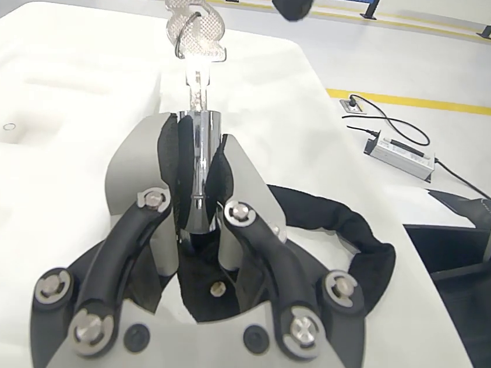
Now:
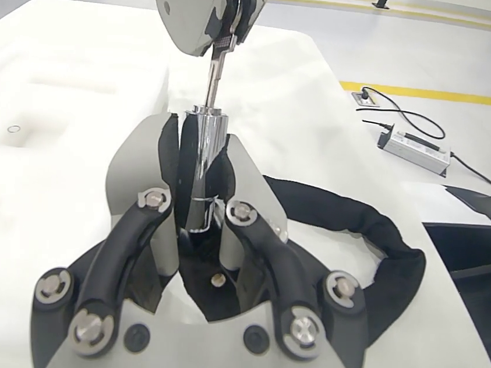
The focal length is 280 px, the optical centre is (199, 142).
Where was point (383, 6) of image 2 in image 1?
[371, 16]
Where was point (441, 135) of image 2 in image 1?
[426, 142]
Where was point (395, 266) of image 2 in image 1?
[368, 261]
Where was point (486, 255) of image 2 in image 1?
[467, 257]
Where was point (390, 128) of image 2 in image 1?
[376, 134]
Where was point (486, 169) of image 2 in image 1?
[469, 174]
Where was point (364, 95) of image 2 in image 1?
[352, 103]
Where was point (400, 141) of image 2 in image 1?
[386, 147]
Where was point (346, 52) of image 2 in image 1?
[335, 60]
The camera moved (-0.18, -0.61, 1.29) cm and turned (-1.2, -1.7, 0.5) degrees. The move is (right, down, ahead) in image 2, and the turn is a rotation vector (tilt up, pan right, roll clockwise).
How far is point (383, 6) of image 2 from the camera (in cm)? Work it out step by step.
Same point in image 1: (371, 16)
Lens distortion: too large to triangulate
Estimated depth: about 291.2 cm
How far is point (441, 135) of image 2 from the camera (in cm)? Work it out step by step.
Same point in image 1: (426, 142)
Lens distortion: too large to triangulate
Estimated depth: about 141.9 cm
